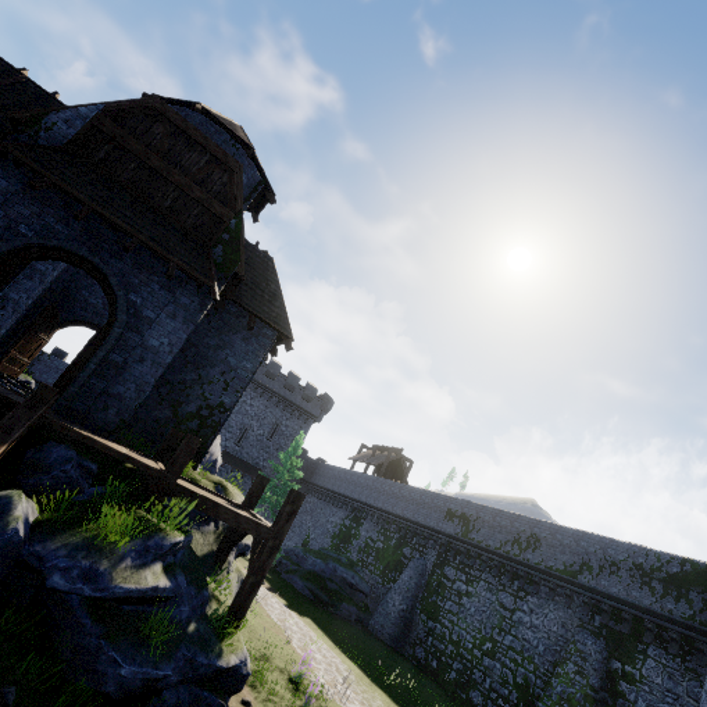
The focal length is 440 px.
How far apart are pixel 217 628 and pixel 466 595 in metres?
22.5

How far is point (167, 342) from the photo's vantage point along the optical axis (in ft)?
42.5

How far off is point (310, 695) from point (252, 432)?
121 feet

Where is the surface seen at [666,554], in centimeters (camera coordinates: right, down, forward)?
(1418, 909, 1978)

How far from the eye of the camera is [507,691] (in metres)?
22.9

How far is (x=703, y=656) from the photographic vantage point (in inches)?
681

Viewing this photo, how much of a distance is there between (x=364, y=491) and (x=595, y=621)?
78.7ft

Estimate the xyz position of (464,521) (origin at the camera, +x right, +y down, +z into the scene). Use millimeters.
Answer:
(7683, 11469, 30611)

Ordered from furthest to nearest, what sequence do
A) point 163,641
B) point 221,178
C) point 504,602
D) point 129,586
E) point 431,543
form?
point 431,543
point 504,602
point 221,178
point 163,641
point 129,586

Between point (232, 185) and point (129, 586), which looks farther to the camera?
point (232, 185)

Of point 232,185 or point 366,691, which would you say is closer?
point 232,185

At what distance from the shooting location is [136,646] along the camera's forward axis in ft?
26.1

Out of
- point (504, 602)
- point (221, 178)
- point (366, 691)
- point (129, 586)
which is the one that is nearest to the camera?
point (129, 586)

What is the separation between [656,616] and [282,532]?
711 inches

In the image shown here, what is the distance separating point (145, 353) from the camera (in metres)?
12.7

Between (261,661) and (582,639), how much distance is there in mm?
14989

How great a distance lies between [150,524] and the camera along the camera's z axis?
842 cm

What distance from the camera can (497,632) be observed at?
24943 mm

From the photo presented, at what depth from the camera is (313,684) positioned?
14887mm

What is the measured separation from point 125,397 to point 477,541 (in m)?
24.3

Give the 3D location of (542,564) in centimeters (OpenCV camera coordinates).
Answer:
(1042, 1155, 2438)

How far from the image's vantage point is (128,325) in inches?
495
